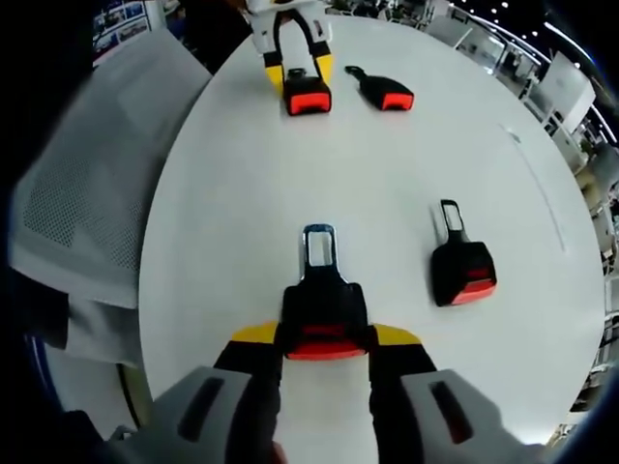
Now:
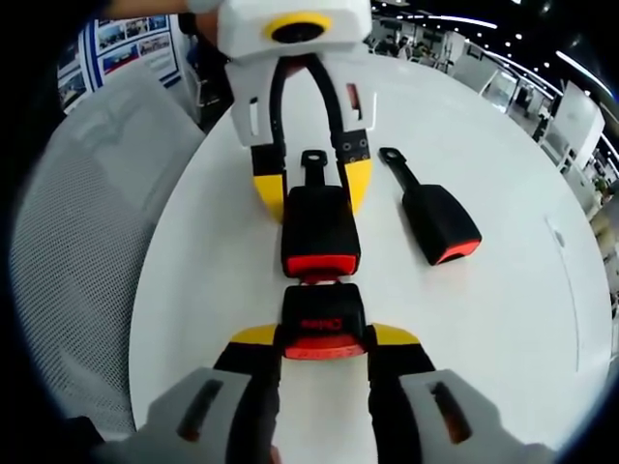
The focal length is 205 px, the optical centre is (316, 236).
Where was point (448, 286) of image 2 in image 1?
[397, 123]
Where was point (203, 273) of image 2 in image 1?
[226, 127]
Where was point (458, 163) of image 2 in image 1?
[410, 77]
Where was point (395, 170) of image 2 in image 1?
[355, 75]
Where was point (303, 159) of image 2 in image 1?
[290, 73]
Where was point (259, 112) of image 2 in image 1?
[267, 37]
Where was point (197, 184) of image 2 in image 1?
[214, 95]
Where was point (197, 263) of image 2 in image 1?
[221, 124]
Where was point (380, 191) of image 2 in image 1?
[344, 84]
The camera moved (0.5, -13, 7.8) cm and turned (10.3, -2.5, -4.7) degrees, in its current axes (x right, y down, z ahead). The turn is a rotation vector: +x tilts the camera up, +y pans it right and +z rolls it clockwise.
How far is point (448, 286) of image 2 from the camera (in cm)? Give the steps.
Same point in image 1: (397, 123)
Lens distortion: too large to triangulate
Depth by eye ≈ 14.2 cm
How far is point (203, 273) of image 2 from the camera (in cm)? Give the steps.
Same point in image 1: (226, 127)
Lens distortion: too large to triangulate
Depth by eye ≈ 15.0 cm
